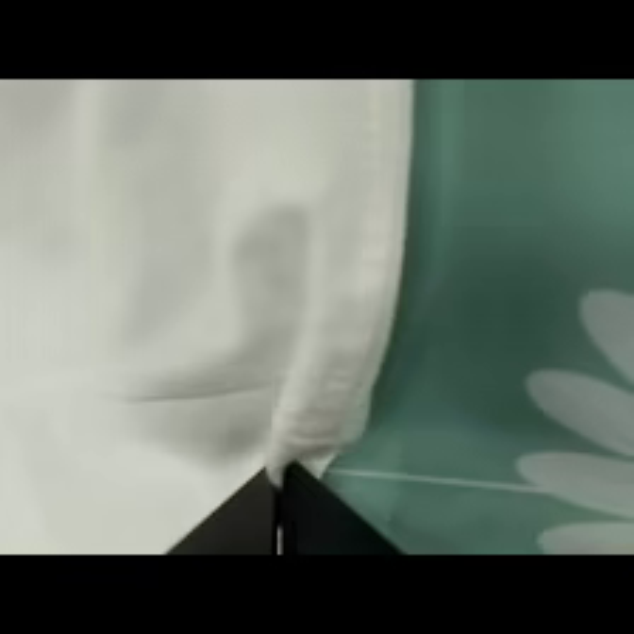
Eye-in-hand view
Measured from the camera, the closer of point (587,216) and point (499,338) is point (587,216).
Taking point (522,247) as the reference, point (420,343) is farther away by 2.3 centimeters.
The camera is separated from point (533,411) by 14.1 centimeters.
